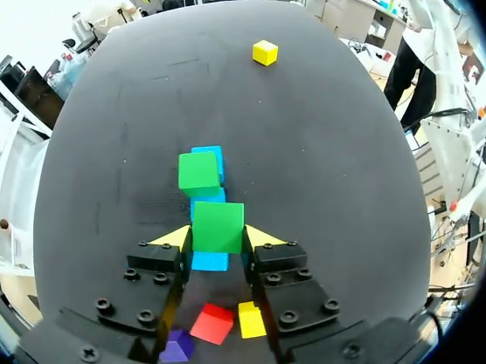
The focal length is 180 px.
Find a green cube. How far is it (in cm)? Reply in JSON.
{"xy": [218, 223], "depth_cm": 10.7}
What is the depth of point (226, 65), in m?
0.282
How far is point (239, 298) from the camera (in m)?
0.143
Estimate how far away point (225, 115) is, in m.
0.236
